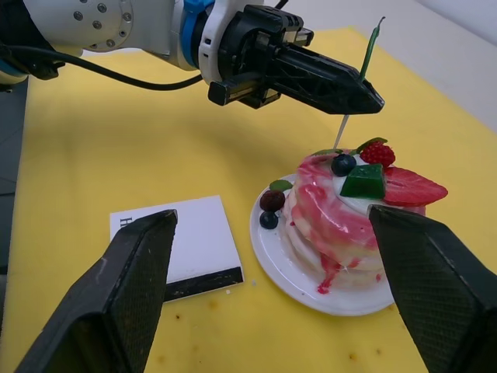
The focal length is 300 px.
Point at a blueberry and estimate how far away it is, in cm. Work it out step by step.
Position in the image: (344, 162)
Edges: (334, 172), (351, 155)
Apparent span = sqrt((351 - 334)^2 + (172 - 155)^2) = 24 px
Physical span ≈ 1.4 cm
Distance from the camera = focal length * physical span / apparent span = 300 * 1.4 / 24 = 17.5 cm
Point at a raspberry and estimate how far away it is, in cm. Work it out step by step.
Position in the image: (375, 153)
Edges: (365, 147), (392, 162)
Apparent span = sqrt((392 - 365)^2 + (162 - 147)^2) = 31 px
Physical span ≈ 1.8 cm
Distance from the camera = focal length * physical span / apparent span = 300 * 1.8 / 31 = 17.4 cm
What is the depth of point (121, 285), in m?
0.061
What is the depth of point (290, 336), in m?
0.186
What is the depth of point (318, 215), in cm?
17.3
